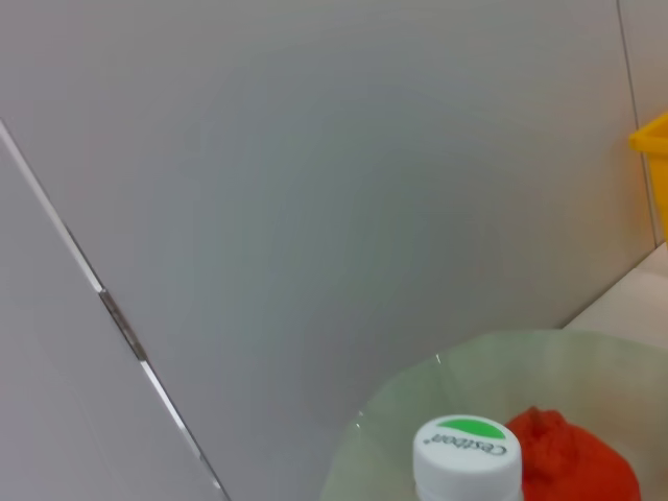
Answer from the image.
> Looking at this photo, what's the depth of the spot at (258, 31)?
Somewhere near 31.4 centimetres.
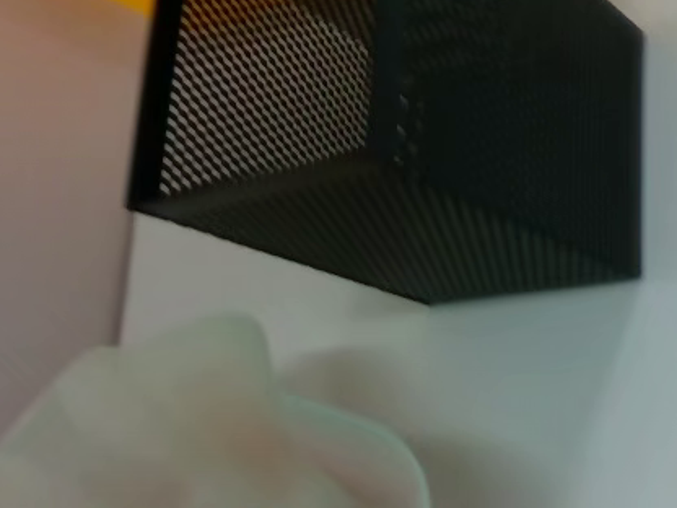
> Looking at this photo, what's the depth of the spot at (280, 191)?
Somewhere near 19.6 centimetres.
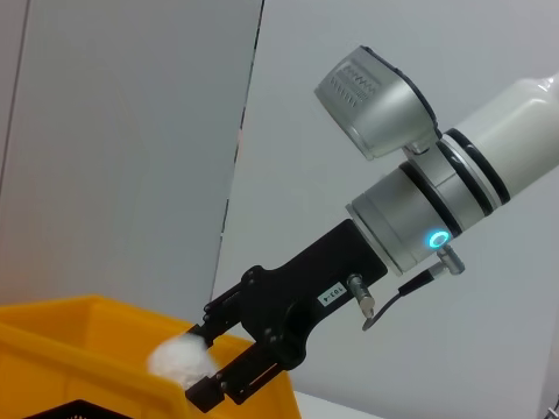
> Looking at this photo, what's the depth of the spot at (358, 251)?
Somewhere near 44.9 centimetres.
